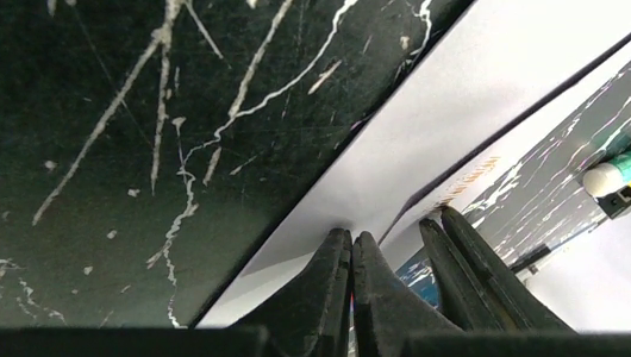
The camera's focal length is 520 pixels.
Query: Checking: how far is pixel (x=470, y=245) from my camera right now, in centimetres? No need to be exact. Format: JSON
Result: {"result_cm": 17}
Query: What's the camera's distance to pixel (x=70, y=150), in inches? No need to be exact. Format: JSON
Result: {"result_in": 3}
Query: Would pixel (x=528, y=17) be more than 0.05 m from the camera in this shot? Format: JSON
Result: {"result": true}
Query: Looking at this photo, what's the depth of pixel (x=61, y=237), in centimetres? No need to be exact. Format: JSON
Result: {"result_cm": 8}
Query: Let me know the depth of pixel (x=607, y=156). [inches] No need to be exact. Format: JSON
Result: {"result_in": 12}
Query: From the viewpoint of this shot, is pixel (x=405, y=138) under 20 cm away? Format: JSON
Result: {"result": true}
